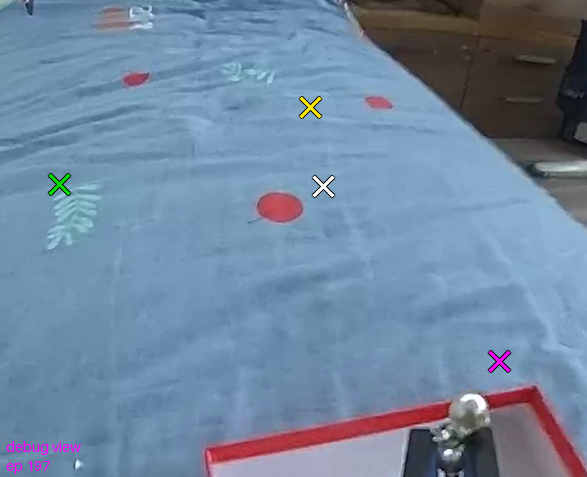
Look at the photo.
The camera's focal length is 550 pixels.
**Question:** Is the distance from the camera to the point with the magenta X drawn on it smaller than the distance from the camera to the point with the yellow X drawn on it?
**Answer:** yep

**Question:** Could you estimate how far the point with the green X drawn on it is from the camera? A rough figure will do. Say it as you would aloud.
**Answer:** five hundred thirty-seven millimetres

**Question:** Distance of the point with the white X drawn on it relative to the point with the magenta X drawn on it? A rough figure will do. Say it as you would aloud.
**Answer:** two hundred sixty-two millimetres

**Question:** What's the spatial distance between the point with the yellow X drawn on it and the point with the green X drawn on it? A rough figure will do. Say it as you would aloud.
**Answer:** three hundred thirty-nine millimetres

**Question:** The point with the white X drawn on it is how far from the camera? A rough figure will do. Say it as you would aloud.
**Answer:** five hundred fifty-two millimetres

